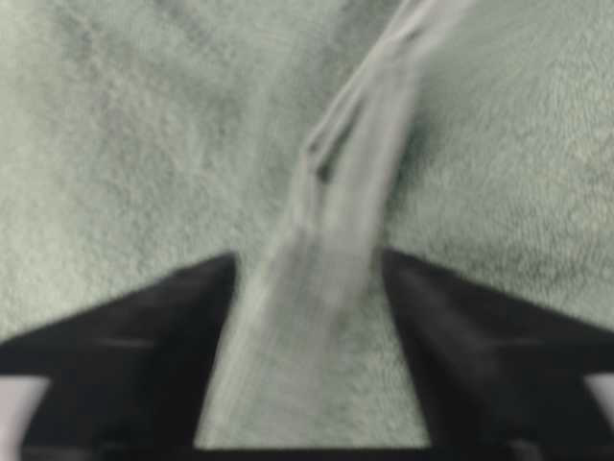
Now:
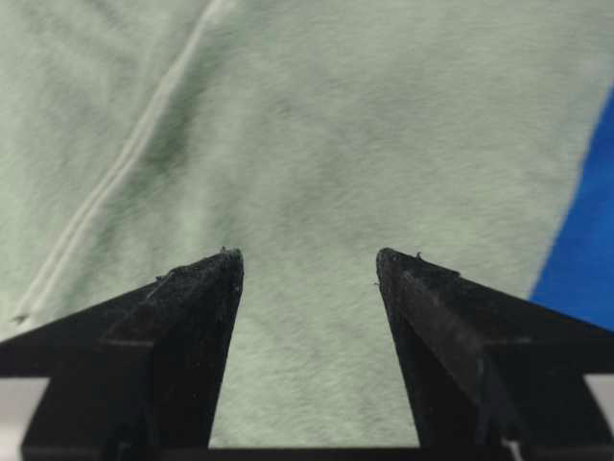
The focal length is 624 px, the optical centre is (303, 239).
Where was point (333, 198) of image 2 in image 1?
hidden
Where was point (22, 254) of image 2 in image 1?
hidden
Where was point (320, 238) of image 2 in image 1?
hidden
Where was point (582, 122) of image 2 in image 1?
out of view
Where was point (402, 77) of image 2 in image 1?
out of view
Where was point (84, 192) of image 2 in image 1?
hidden
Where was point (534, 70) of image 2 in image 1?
out of view
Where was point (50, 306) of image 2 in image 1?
out of view
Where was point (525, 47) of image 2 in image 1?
out of view
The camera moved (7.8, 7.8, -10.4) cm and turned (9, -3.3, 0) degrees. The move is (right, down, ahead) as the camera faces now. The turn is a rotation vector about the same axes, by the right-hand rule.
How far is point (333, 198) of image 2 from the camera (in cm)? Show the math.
Same point in image 1: hidden, so can't triangulate
Depth ≈ 26.8 cm
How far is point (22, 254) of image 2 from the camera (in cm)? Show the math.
Same point in image 1: hidden, so can't triangulate
Depth ≈ 30.3 cm
